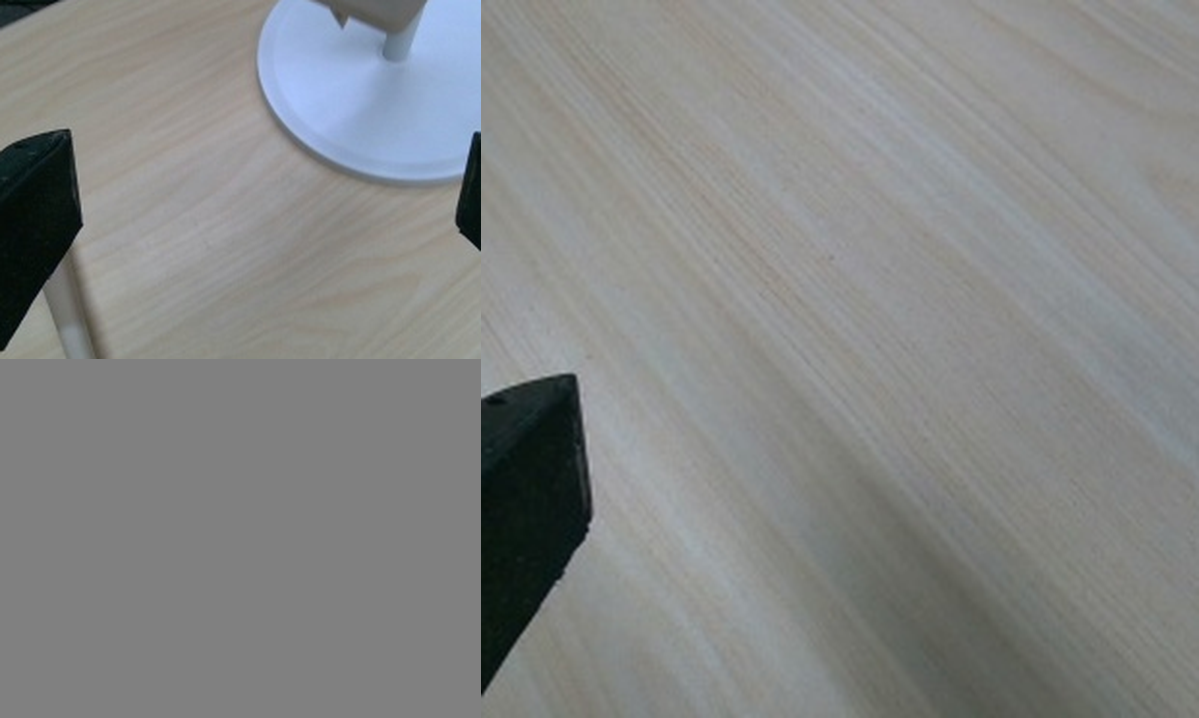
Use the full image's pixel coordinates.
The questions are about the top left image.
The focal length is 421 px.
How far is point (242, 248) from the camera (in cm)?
27.1
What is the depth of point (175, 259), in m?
0.272
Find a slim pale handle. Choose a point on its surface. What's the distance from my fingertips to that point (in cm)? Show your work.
Where the fingertips would meet: at (276, 156), depth ≈ 11.2 cm
Slim pale handle: at (76, 332), depth ≈ 25.1 cm
Forward = object depth − fingertip depth = 25.1 − 11.2 = 13.9 cm
Right of the fingertips ≈ -10.8 cm
Down from the fingertips ≈ 10.9 cm
Distance = √(forward² + right² + down²) = √(13.9² + (-10.8)² + 10.9²) = 20.7 cm
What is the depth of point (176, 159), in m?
0.305
